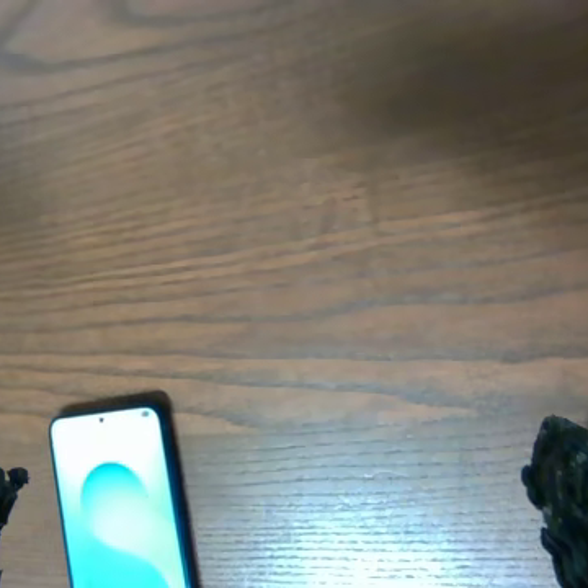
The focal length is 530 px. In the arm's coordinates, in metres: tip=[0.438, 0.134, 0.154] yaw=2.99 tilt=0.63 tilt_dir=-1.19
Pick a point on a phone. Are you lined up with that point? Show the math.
Phone: at (113, 440)
Where the gripper would land if lowered straight down: (368, 403)
Error right in the picture: about -0.134 m
Error up in the picture: about -0.024 m
Picture right, in the arm's axes = (cos(yaw), sin(yaw)) = (cos(2.99), sin(2.99)) = (-0.989, 0.151)
Picture up, in the arm's axes = (-sin(yaw), cos(yaw)) = (-0.151, -0.989)
Move = error right * picture right + error up * picture up = -0.134 * (-0.989, 0.151) + (-0.024) * (-0.151, -0.989) = (0.136, 0.004) m
New position = tip + move = (0.438, 0.134) + (0.136, 0.004) = (0.574, 0.138) m
Distance to move = sqrt(0.136^2 + 0.004^2) = 0.136 m
Lined up (within 0.02 m)? 0.136 >= 0.02, so no
